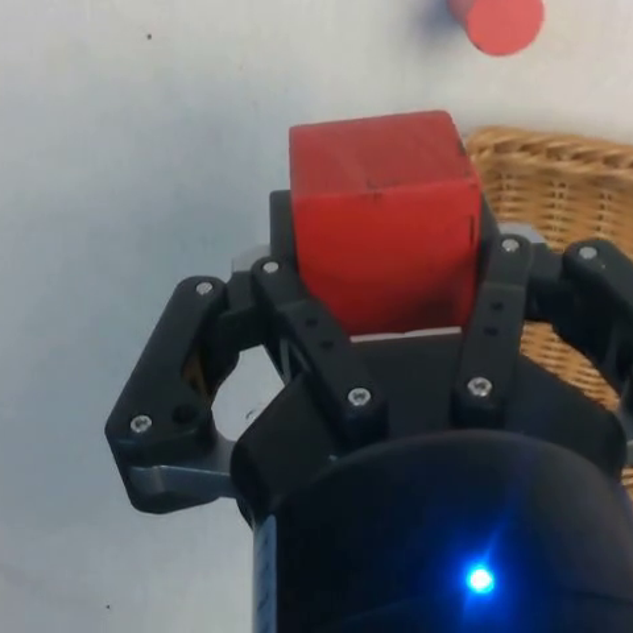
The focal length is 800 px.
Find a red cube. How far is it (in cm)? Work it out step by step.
Pixel: (384, 212)
Edge pixels: (295, 232), (480, 216)
Span in the image = √((480 − 295)² + (232 − 216)²) = 186 px
Actual span ≈ 4.2 cm
Distance = focal length × actual span / span in the image = 800 × 4.2 / 186 = 18.1 cm
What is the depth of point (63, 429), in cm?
49.4
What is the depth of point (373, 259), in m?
0.18
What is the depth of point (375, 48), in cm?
36.4
